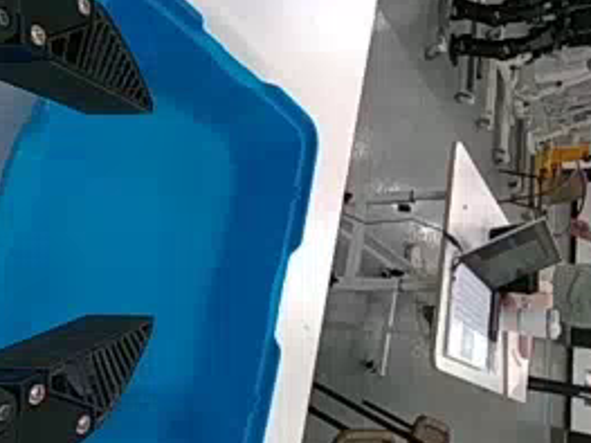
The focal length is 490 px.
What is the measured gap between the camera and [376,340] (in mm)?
2436

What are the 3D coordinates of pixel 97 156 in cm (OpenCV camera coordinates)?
(-13.9, -4.6, 34.9)

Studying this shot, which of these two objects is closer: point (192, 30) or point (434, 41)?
point (192, 30)

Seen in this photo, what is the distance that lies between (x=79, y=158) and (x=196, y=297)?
15.6cm

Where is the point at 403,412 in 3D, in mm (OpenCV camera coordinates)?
(608, 1075, 2734)

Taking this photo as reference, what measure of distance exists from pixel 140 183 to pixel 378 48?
91.08 inches

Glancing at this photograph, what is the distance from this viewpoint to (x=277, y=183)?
0.448 meters

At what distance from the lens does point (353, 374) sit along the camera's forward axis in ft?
7.377

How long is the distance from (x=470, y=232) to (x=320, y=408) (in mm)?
1074

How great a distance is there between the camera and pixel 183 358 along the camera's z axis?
0.417 metres

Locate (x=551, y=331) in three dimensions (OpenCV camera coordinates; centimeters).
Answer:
(78.6, 33.8, 146.2)

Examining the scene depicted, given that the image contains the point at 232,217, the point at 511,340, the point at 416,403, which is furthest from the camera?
the point at 416,403

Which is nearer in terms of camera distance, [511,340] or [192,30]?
[192,30]

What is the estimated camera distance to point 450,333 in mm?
1166

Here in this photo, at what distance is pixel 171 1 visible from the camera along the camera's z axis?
316mm

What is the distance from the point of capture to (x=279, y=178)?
448 millimetres

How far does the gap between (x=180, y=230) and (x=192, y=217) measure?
0.054ft

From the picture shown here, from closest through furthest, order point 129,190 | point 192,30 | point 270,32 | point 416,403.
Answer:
point 192,30 < point 129,190 < point 270,32 < point 416,403

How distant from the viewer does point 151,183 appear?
389mm

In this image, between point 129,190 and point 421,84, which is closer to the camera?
point 129,190

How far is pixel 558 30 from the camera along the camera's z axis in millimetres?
2981

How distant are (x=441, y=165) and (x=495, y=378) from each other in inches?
76.61

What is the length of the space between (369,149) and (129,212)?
2087mm
